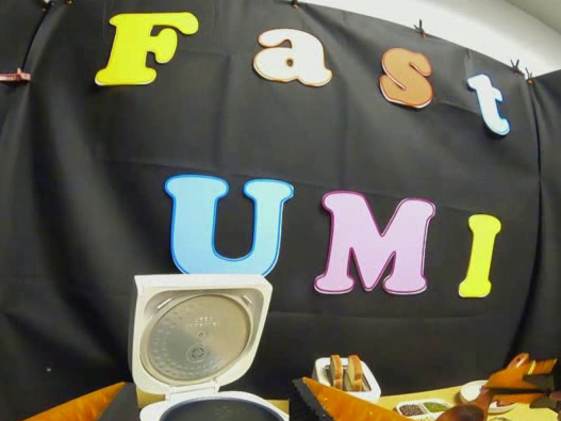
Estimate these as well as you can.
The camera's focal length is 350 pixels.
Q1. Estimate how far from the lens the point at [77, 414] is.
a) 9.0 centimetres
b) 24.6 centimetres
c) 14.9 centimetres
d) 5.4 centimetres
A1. a) 9.0 centimetres

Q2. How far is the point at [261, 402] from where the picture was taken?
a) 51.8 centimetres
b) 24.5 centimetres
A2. a) 51.8 centimetres

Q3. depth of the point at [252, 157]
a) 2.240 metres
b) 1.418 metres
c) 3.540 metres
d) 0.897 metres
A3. d) 0.897 metres

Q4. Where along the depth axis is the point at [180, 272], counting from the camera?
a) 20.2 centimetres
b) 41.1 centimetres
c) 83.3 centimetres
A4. c) 83.3 centimetres

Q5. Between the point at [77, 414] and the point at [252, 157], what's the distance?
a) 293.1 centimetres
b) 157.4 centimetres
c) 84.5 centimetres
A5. c) 84.5 centimetres

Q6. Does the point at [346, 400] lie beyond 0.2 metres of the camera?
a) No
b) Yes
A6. a) No

